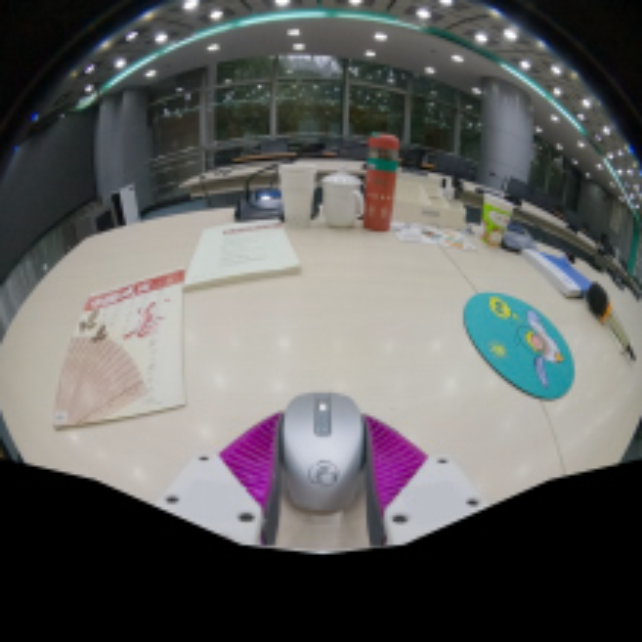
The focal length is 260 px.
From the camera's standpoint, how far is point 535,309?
1.099ft

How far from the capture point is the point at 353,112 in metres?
3.734

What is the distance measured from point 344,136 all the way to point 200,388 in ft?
17.614

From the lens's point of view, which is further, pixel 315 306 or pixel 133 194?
pixel 133 194

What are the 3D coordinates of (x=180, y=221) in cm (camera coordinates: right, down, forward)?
(-42.2, -29.8, 64.2)

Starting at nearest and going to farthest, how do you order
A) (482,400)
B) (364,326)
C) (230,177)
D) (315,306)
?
(482,400) < (364,326) < (315,306) < (230,177)

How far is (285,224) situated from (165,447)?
49.6cm

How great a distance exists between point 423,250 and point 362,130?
509.9 centimetres

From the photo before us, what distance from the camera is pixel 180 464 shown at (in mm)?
159

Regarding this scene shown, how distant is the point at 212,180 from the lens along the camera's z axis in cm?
143.2

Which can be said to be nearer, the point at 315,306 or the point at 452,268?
the point at 315,306

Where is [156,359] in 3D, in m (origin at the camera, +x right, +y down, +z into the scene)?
(-0.183, 0.042, 0.241)

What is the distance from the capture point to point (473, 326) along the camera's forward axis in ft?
0.966

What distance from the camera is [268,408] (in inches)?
8.25

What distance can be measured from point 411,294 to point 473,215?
150.23 inches

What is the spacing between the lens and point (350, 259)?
42.8 centimetres

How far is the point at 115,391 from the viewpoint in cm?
19.9

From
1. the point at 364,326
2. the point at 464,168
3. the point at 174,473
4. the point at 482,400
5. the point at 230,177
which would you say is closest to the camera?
the point at 174,473

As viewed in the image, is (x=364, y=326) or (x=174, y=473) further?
(x=364, y=326)

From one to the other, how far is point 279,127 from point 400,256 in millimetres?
5032

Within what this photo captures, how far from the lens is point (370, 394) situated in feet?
0.733

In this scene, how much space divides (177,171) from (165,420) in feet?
17.945

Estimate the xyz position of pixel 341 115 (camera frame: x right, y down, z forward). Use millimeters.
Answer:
(388, -3982, 3755)
